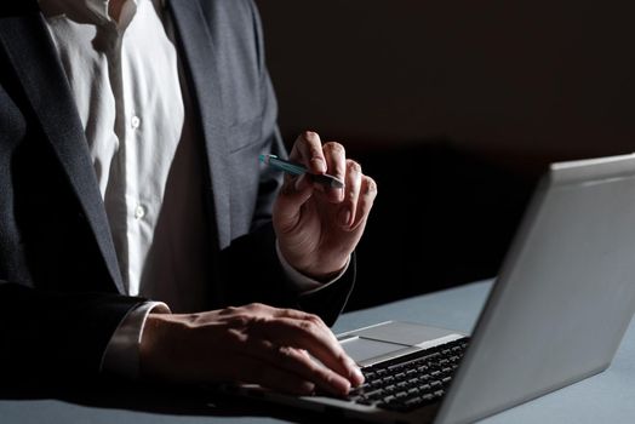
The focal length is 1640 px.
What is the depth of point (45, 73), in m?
1.428
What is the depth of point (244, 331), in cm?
117.3
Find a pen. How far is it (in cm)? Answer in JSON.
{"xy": [301, 171], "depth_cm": 138.1}
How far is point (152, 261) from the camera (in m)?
1.600
